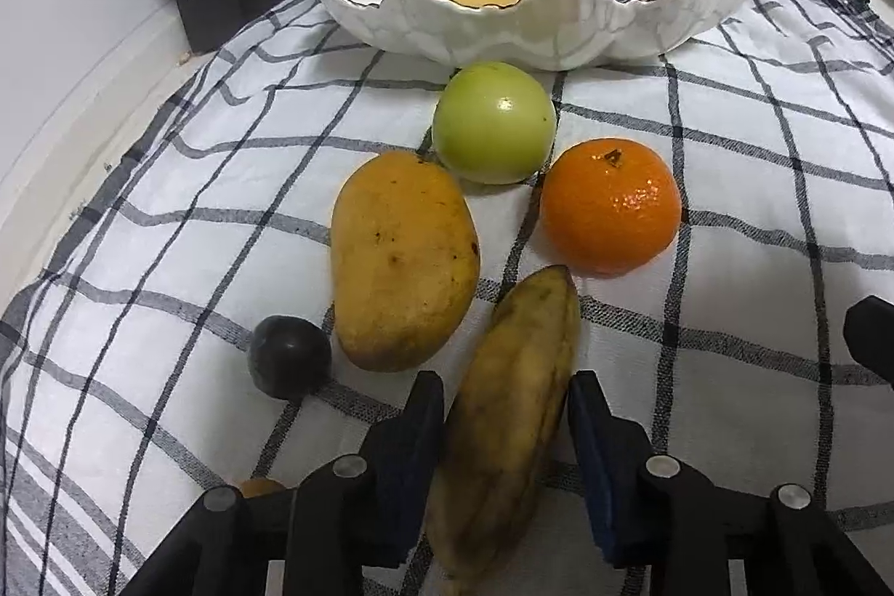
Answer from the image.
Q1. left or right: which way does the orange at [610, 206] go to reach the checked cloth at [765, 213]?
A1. right

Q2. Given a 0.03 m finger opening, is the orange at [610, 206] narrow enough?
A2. no

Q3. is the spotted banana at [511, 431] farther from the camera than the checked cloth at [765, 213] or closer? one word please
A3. closer

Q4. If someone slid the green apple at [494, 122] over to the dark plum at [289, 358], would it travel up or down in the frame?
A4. down

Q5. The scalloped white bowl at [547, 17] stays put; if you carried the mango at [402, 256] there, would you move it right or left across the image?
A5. right

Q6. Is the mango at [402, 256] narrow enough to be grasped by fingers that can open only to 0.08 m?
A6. yes

